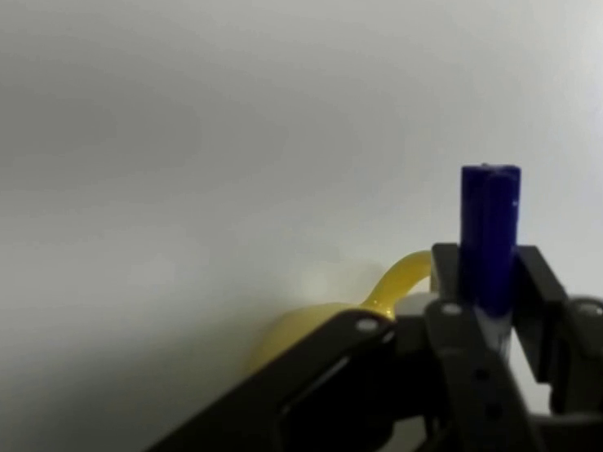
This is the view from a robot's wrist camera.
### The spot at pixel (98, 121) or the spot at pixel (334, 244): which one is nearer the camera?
spot at pixel (98, 121)

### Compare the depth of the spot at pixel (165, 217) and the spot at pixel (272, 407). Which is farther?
spot at pixel (165, 217)

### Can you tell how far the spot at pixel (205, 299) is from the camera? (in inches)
10.9

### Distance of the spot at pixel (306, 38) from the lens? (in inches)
11.0

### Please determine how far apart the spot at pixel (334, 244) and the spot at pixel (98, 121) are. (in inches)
4.6

